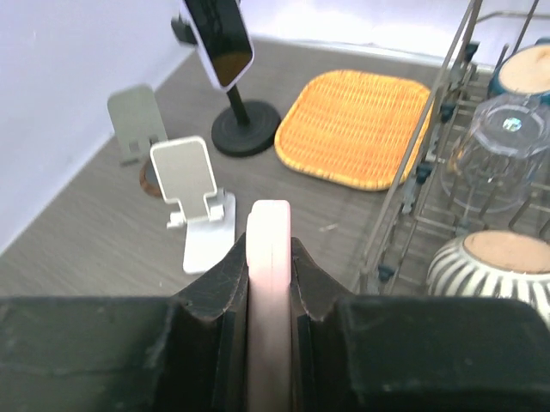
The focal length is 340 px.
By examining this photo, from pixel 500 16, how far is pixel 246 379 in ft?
1.848

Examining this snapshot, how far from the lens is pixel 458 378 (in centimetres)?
2.9

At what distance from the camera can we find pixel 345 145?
0.466m

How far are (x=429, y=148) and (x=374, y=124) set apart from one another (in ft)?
0.455

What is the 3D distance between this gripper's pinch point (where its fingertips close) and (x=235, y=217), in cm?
30.1

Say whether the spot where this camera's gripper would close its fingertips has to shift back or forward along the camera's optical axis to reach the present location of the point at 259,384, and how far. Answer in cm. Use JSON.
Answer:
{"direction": "back", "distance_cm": 6.0}

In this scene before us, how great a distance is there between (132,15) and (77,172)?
31.6cm

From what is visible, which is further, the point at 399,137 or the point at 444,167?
the point at 399,137

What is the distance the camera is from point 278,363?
9.1 centimetres

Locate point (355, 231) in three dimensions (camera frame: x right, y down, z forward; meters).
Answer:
(0.094, 0.031, 0.403)

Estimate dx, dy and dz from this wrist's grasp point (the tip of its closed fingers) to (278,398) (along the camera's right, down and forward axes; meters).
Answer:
(0.003, 0.033, -0.060)

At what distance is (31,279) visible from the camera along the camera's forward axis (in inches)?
18.16

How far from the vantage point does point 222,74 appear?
38.7 centimetres

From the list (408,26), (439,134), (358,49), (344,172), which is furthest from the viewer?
(358,49)

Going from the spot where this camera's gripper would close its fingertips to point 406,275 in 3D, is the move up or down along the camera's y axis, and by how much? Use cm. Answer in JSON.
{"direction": "down", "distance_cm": 5.8}

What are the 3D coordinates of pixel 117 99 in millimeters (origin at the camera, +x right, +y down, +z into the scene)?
(-211, -142, 444)

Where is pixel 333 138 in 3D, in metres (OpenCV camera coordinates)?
(0.082, -0.095, 0.477)

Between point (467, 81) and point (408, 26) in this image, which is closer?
point (467, 81)

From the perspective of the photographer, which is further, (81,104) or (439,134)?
(81,104)

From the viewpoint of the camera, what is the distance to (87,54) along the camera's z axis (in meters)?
0.579

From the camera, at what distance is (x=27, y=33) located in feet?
1.631

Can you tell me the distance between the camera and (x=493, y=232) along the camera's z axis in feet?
0.839

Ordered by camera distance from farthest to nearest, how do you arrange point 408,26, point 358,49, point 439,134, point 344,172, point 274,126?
point 358,49 > point 408,26 > point 274,126 > point 344,172 > point 439,134

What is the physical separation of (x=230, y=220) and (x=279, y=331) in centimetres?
34.9

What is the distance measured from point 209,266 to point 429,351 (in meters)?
0.395

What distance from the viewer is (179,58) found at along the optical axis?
0.747m

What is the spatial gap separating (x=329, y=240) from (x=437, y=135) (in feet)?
0.542
